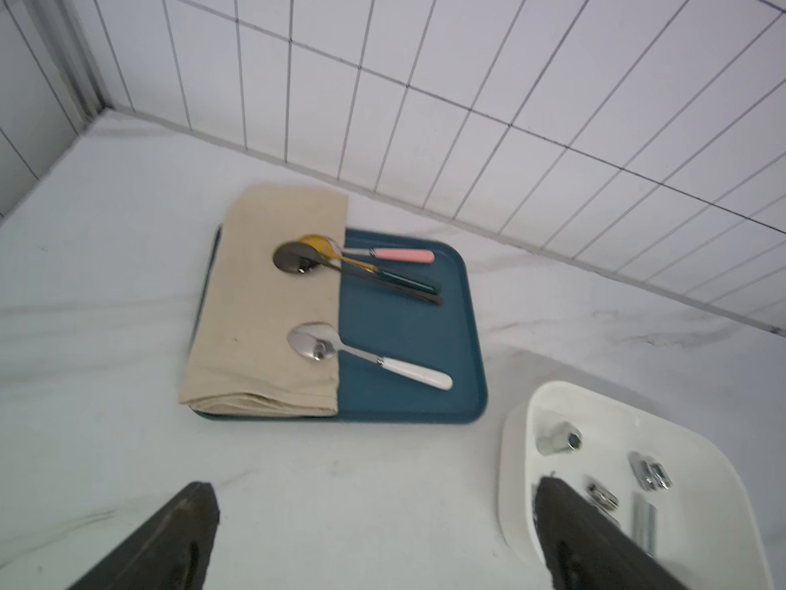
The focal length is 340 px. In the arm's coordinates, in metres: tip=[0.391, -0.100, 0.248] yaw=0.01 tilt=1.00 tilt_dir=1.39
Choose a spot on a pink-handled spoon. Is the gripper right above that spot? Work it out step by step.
Pink-handled spoon: at (404, 255)
Going straight down, the gripper lands at: (286, 497)
Offset right in the image: about 0.122 m
Offset up in the image: about 0.252 m
Image right, in the arm's axes = (cos(yaw), sin(yaw)) = (cos(0.01), sin(0.01)) = (1.000, 0.010)
Image up, in the arm's axes = (-sin(yaw), cos(yaw)) = (-0.010, 1.000)
Move = offset right * image right + offset up * image up = 0.122 * (1.000, 0.010) + 0.252 * (-0.010, 1.000) = (0.119, 0.253) m
Goal = tip + move = (0.391, -0.100) + (0.119, 0.253) = (0.510, 0.153) m
Distance to move = sqrt(0.119^2 + 0.253^2) = 0.280 m
Lined up (within 0.02 m)? 0.280 >= 0.02, so no
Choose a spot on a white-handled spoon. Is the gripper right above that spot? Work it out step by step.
White-handled spoon: at (410, 372)
Going straight down, the gripper lands at: (286, 497)
Offset right in the image: about 0.116 m
Offset up in the image: about 0.107 m
Image right, in the arm's axes = (cos(yaw), sin(yaw)) = (cos(0.01), sin(0.01)) = (1.000, 0.010)
Image up, in the arm's axes = (-sin(yaw), cos(yaw)) = (-0.010, 1.000)
Move = offset right * image right + offset up * image up = 0.116 * (1.000, 0.010) + 0.107 * (-0.010, 1.000) = (0.115, 0.108) m
Goal = tip + move = (0.391, -0.100) + (0.115, 0.108) = (0.506, 0.008) m
Distance to move = sqrt(0.115^2 + 0.108^2) = 0.158 m
Lined up (within 0.02 m)? 0.158 >= 0.02, so no
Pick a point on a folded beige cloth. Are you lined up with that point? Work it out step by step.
Folded beige cloth: at (263, 312)
Going straight down, the gripper lands at: (286, 497)
Offset right in the image: about -0.039 m
Offset up in the image: about 0.155 m
Image right, in the arm's axes = (cos(yaw), sin(yaw)) = (cos(0.01), sin(0.01)) = (1.000, 0.010)
Image up, in the arm's axes = (-sin(yaw), cos(yaw)) = (-0.010, 1.000)
Move = offset right * image right + offset up * image up = -0.039 * (1.000, 0.010) + 0.155 * (-0.010, 1.000) = (-0.041, 0.155) m
Goal = tip + move = (0.391, -0.100) + (-0.041, 0.155) = (0.350, 0.055) m
Distance to move = sqrt((-0.041)^2 + 0.155^2) = 0.160 m
Lined up (within 0.02 m)? 0.160 >= 0.02, so no
